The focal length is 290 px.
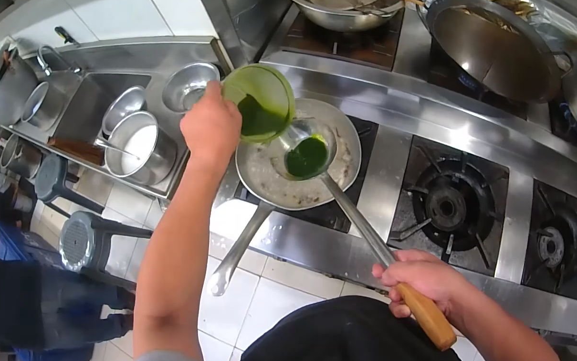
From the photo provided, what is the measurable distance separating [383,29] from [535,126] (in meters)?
0.513

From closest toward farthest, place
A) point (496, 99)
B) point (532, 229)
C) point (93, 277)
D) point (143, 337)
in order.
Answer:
1. point (143, 337)
2. point (532, 229)
3. point (496, 99)
4. point (93, 277)

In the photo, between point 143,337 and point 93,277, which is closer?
point 143,337

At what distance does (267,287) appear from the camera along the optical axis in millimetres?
1452

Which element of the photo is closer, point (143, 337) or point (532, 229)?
point (143, 337)

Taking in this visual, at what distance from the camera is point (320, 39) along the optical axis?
786 millimetres

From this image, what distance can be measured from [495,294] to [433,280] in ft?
1.534

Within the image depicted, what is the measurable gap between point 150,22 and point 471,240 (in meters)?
1.131

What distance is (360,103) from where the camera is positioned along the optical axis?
88.4 centimetres

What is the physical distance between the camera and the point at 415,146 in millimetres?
727

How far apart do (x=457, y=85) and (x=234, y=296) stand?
141.5 cm

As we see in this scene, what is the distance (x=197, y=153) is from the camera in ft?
1.403

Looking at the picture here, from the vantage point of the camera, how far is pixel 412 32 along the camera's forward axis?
76.2cm

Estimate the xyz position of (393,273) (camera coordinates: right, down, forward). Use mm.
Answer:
(130, 114, 332)

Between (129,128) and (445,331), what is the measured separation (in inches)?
32.97

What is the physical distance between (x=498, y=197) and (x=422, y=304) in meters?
0.549

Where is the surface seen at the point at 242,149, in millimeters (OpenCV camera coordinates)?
(-112, -74, 708)

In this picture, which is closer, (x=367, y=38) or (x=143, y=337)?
(x=143, y=337)

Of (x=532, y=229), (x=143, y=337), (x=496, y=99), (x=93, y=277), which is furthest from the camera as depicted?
(x=93, y=277)

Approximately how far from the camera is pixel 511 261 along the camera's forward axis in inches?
22.54

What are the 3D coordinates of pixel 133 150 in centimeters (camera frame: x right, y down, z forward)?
(-43.5, -8.8, 74.3)

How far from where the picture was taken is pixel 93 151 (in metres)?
1.248

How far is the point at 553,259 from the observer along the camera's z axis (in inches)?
23.24
